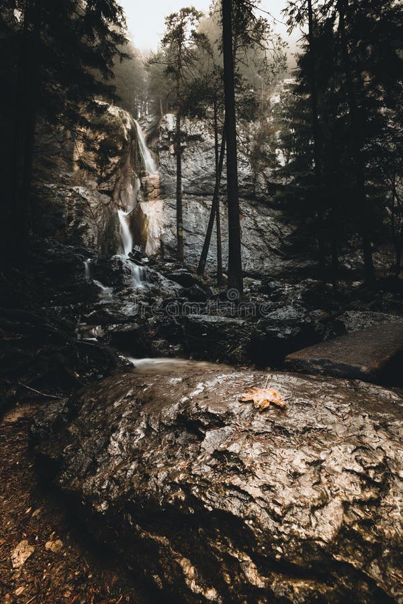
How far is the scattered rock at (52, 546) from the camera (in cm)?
143.4
